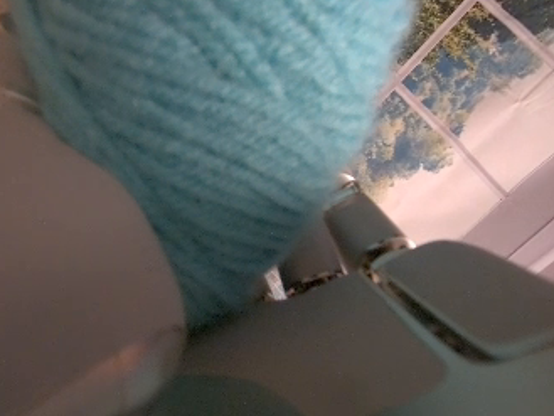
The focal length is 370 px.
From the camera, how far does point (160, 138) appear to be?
0.07 m

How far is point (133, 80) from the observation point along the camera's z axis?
2.63 inches

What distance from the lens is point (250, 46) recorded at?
2.81 inches

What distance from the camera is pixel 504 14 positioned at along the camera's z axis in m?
0.53

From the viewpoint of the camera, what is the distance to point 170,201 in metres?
0.07

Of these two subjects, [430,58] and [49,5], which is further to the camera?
[430,58]

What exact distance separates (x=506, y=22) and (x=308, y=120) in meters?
0.55

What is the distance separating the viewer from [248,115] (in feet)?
0.24

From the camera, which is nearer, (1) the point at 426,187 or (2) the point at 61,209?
(2) the point at 61,209

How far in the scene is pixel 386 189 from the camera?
559 mm

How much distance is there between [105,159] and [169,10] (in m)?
0.03

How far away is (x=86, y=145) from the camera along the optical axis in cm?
6.8

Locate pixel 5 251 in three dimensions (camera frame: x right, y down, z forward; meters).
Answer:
(-0.044, 0.007, 0.053)

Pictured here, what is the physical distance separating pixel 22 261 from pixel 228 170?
0.133ft

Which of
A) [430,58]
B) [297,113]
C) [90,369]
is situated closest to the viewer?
[90,369]

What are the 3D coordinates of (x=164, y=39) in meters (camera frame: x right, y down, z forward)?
(-0.021, -0.029, 0.067)

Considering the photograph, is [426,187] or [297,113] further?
[426,187]

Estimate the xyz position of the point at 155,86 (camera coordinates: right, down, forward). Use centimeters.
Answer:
(-2.3, -2.1, 6.7)

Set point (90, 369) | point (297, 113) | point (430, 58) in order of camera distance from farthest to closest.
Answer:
point (430, 58) → point (297, 113) → point (90, 369)

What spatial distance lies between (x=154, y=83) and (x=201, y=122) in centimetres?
1.1

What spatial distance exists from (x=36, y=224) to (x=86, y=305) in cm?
1.6

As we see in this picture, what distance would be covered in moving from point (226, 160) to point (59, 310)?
0.04 metres

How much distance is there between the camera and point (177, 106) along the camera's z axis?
6.9cm
